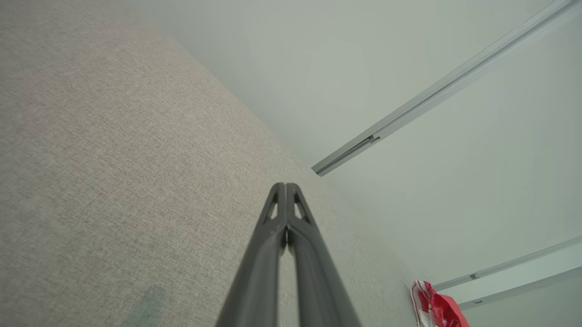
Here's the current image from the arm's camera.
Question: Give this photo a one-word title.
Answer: Gripper

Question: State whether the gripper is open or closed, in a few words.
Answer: It is closed

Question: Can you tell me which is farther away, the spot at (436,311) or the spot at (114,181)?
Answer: the spot at (436,311)

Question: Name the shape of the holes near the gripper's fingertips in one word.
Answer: Triangular

